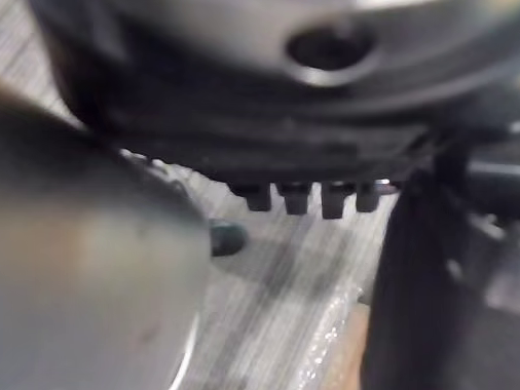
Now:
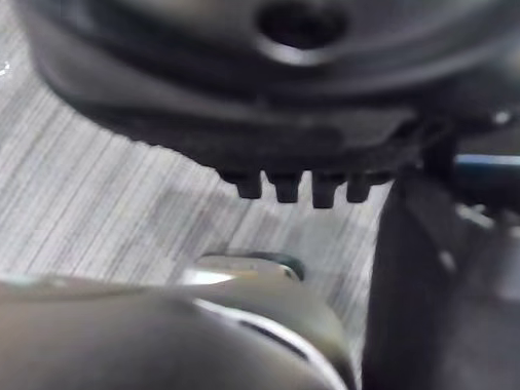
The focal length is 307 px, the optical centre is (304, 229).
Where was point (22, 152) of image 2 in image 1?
out of view
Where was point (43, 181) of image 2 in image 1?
out of view
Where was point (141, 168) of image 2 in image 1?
hidden
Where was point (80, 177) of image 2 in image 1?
out of view
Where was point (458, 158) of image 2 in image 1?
moved
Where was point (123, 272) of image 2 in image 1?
hidden
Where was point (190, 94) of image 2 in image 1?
moved
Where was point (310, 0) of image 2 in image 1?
moved
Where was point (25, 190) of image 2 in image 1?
out of view
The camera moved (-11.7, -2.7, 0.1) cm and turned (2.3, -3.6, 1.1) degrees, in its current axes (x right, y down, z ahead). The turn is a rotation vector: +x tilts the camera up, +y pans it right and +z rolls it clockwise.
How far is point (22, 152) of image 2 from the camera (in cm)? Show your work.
In image 1: out of view, so can't triangulate
Depth by eye: about 51.9 cm
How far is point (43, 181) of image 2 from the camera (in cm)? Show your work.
In image 1: out of view, so can't triangulate
Depth by eye: about 52.5 cm
